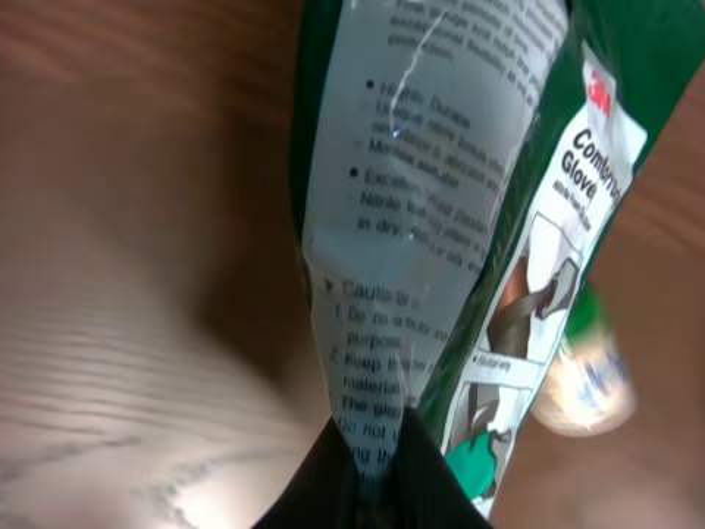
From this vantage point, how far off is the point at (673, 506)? 409 mm
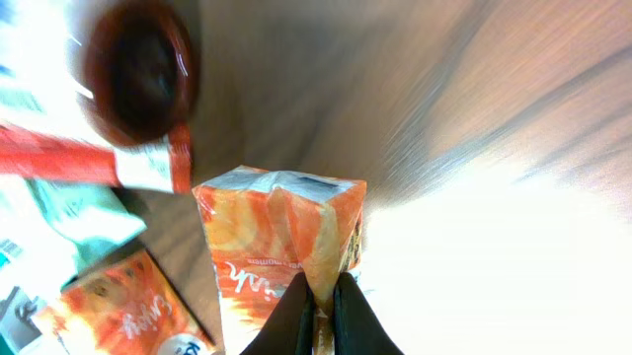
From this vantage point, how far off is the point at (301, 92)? 150 mm
